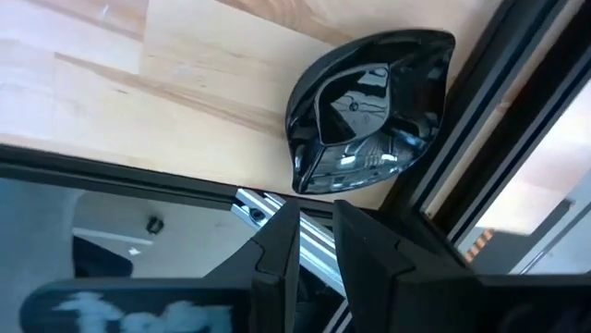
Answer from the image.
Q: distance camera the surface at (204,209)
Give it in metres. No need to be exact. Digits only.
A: 0.19
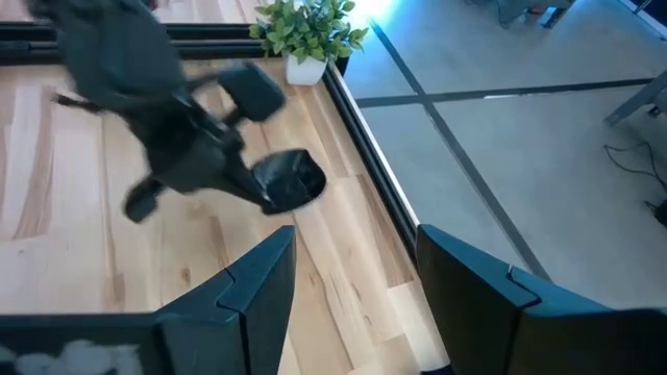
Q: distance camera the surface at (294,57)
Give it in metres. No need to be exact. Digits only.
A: 0.53
